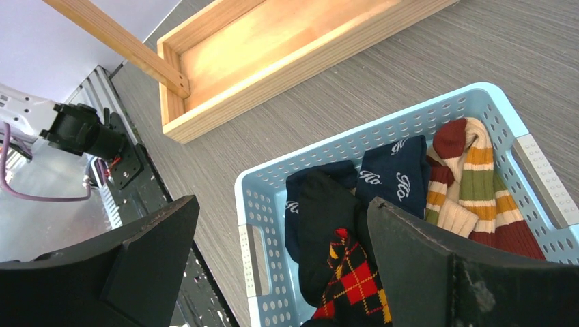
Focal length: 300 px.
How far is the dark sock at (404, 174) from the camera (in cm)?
34.4
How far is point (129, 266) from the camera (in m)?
0.09
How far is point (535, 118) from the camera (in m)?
0.32
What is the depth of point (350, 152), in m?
0.36
